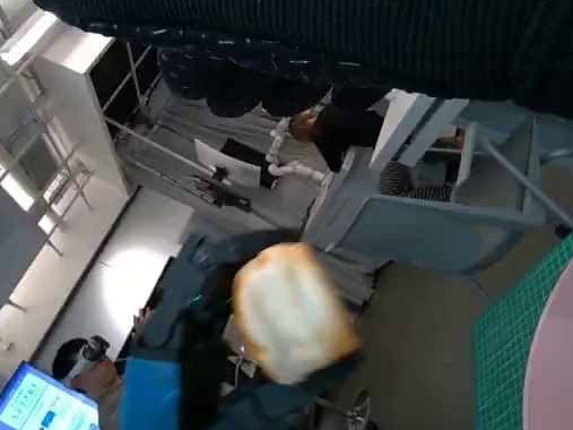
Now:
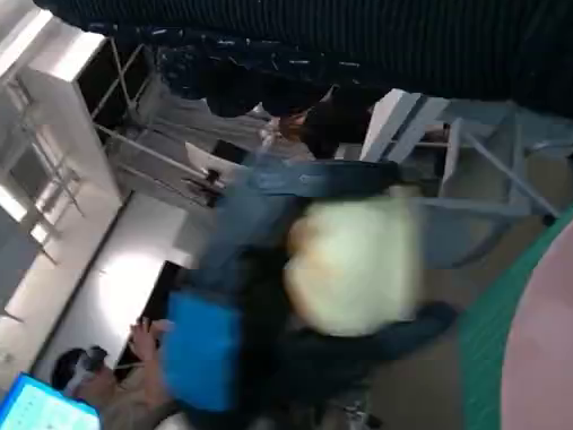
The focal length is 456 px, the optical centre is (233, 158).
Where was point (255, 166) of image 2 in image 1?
moved
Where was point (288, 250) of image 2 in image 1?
moved
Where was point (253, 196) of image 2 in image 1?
moved
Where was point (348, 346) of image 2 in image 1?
moved
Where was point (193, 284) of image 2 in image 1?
moved
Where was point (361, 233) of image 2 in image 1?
moved
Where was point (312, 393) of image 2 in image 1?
moved
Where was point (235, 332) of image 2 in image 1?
moved
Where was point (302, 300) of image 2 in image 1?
moved
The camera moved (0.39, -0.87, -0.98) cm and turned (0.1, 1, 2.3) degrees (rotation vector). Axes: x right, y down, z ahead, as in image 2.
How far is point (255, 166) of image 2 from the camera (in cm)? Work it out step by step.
In image 1: it moved, so can't triangulate
Depth by eye ≈ 14.5 cm
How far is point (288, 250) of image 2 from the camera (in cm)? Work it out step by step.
In image 1: it moved, so can't triangulate
Depth by eye ≈ 14.5 cm
